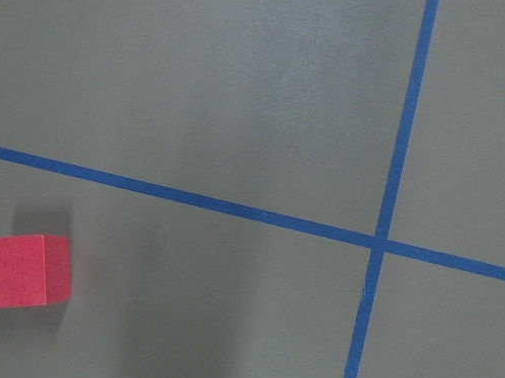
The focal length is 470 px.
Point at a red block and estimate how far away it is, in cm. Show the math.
Pixel: (24, 269)
Edges: (23, 236), (26, 306)
Apparent size = √((26 − 23)² + (306 − 236)²) = 70 px
Real size ≈ 5.0 cm
Depth = focal length × real size ÷ apparent size = 470 × 5.0 ÷ 70 = 33.6 cm
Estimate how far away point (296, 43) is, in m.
0.394
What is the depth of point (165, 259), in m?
0.381
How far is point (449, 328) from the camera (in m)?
0.363
